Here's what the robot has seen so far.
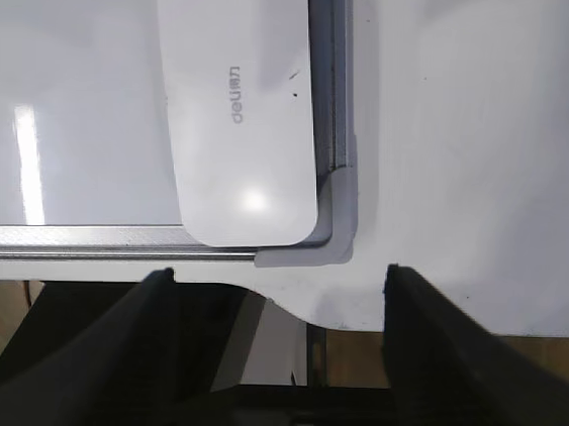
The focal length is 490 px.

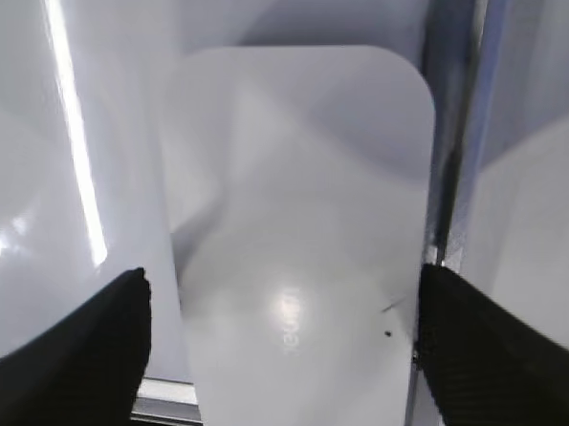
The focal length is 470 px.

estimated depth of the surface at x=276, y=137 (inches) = 4.0
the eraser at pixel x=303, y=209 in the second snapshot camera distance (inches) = 4.2
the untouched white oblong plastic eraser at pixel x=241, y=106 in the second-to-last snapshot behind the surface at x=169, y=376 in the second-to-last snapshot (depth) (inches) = 3.5
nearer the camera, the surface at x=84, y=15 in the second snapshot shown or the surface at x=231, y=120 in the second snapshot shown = surface at x=231, y=120 in the second snapshot shown
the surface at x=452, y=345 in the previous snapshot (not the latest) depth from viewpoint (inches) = 3.3
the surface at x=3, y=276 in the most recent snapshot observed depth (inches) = 7.1
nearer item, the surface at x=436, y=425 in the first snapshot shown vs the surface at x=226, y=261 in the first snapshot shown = surface at x=436, y=425 in the first snapshot shown
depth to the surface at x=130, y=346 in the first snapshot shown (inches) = 3.5
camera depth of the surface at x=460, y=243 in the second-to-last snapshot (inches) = 10.0
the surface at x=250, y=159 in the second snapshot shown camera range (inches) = 4.1
